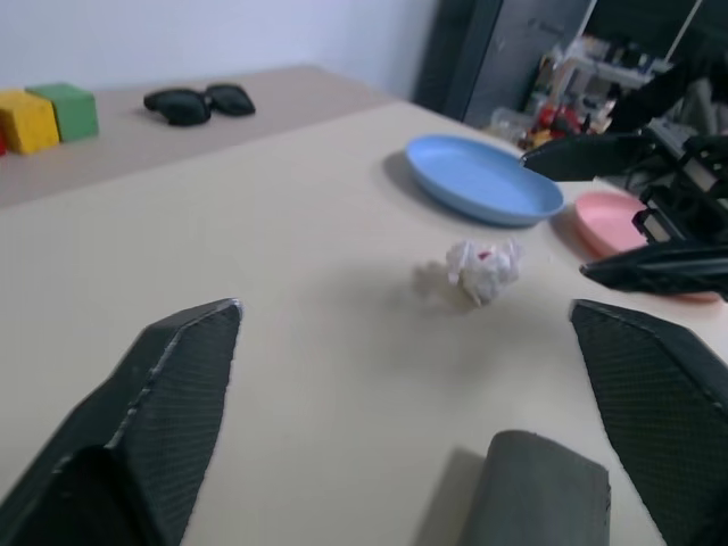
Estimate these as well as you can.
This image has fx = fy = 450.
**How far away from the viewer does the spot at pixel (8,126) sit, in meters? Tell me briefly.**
Relative to the camera, the spot at pixel (8,126) sits at a depth of 0.377 m.

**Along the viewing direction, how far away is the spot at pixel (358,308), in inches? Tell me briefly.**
From the viewpoint of this photo, the spot at pixel (358,308) is 12.4 in away.

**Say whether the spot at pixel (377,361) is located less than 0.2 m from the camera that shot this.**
No.

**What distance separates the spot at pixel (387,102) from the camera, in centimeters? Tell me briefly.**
In this image, the depth of the spot at pixel (387,102) is roughly 75.9 cm.

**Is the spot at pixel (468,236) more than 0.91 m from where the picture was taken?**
No.

